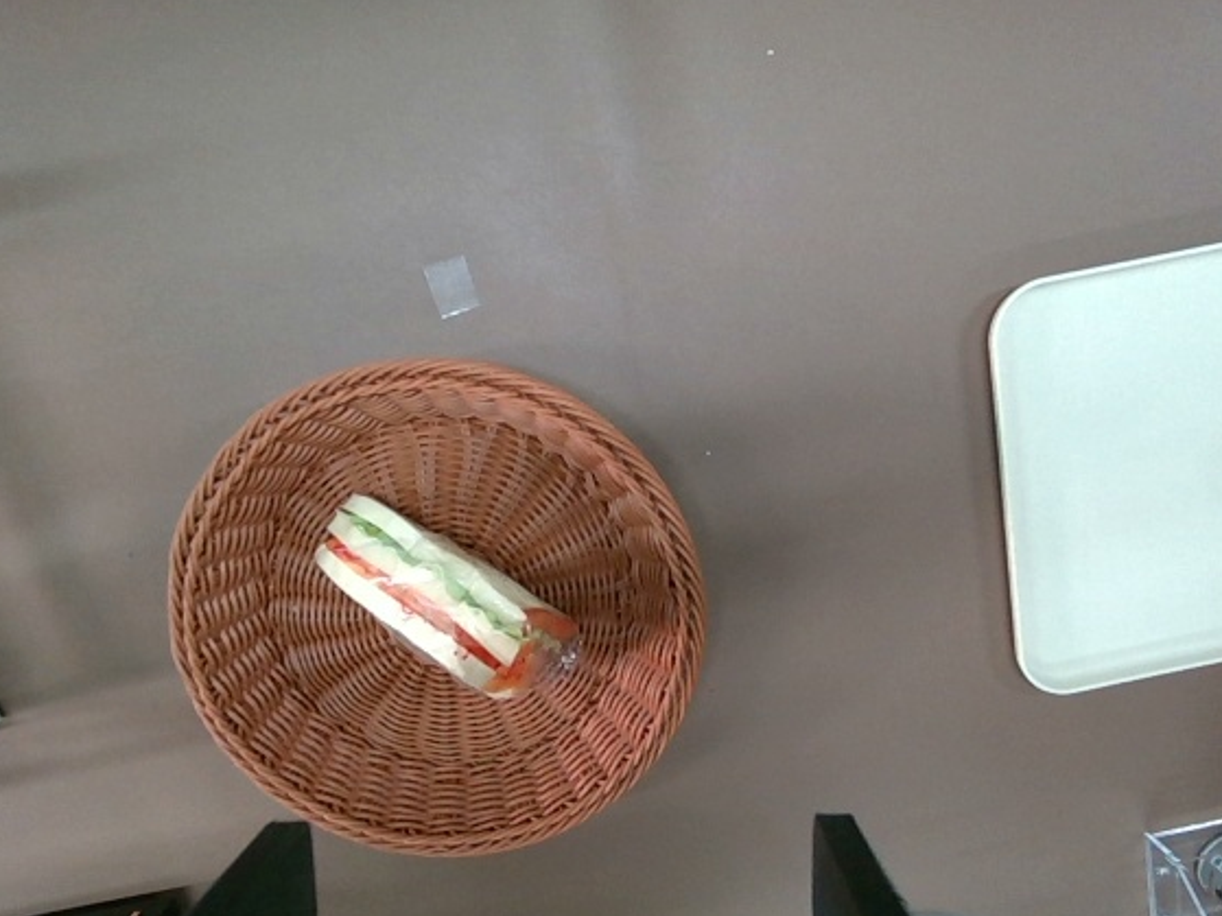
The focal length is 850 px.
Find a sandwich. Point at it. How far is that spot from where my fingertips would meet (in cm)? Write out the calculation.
Where the fingertips would meet: at (557, 791), depth ≈ 16.3 cm
Sandwich: at (447, 600), depth ≈ 42.3 cm
Forward = object depth - fingertip depth = 42.3 - 16.3 = 26.0 cm
Right of the fingertips ≈ -7.5 cm
Down from the fingertips ≈ -1.2 cm
Straight-line distance = sqrt(forward^2 + right^2 + down^2) = sqrt(26.0^2 + (-7.5)^2 + (-1.2)^2) = 27.1 cm
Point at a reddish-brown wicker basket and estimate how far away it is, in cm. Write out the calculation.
Position in the image: (289, 724)
Opposite edges: (169, 608), (702, 608)
Span in pixels = 702 - 169 = 533 px
True span ≈ 29.5 cm
Depth = focal length * true span / span in pixels = 850 * 29.5 / 533 = 47.0 cm
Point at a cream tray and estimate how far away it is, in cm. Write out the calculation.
Position in the image: (1164, 464)
Opposite edges: (1147, 258), (1184, 669)
Span in pixels = sqrt((1184 - 1147)^2 + (669 - 258)^2) = 413 px
True span ≈ 26.7 cm
Depth = focal length * true span / span in pixels = 850 * 26.7 / 413 = 55.0 cm
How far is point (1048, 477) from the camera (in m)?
0.521
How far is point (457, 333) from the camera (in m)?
0.492
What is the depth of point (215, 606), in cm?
48.0
